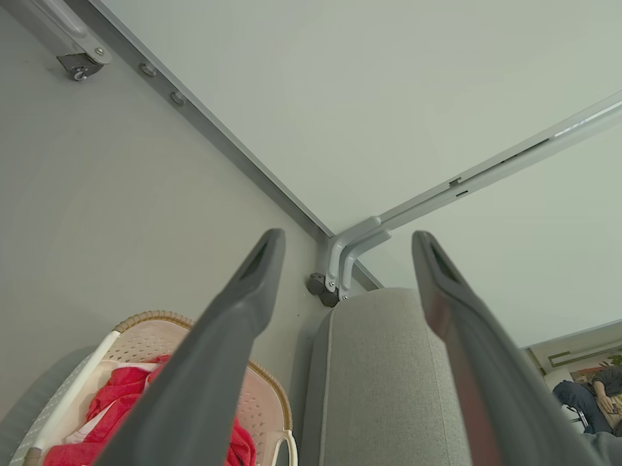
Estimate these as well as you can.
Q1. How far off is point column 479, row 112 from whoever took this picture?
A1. 70.4 cm.

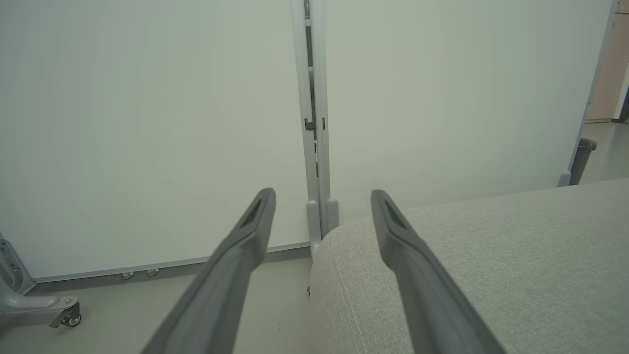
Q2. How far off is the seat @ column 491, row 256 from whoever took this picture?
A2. 30.3 cm.

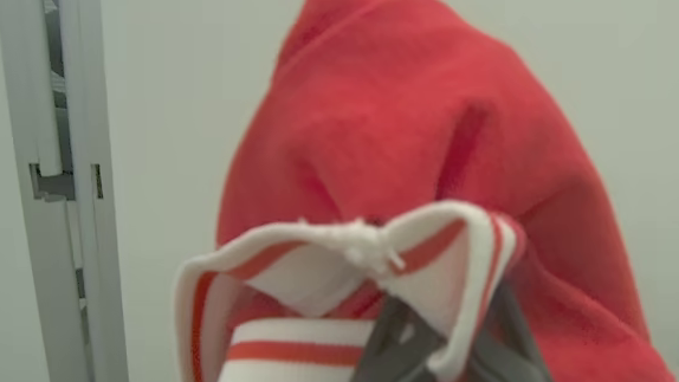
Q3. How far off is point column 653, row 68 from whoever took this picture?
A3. 79.0 cm.

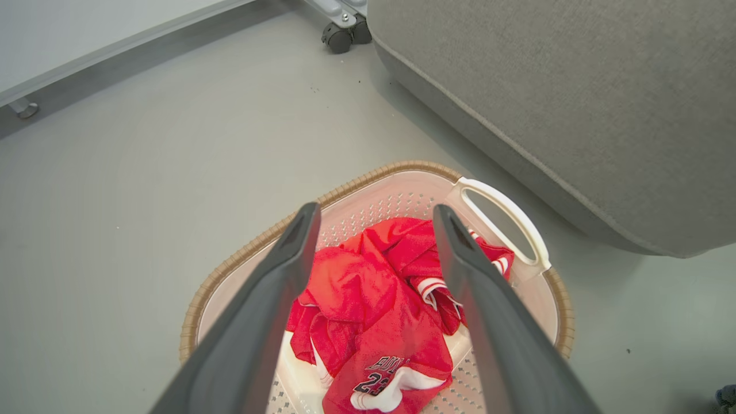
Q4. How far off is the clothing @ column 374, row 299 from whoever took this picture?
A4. 29.2 cm.

